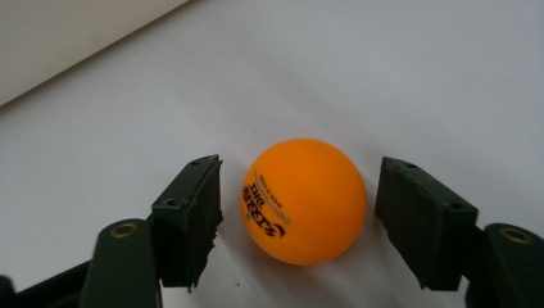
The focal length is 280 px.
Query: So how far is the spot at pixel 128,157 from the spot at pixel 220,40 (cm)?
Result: about 7.8cm
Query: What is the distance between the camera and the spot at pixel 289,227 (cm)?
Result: about 7.5cm
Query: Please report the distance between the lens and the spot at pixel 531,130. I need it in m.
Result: about 0.123m
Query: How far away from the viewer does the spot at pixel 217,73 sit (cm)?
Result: about 14.3cm
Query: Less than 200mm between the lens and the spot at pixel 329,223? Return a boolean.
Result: true
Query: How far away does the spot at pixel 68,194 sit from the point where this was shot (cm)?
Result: about 11.6cm
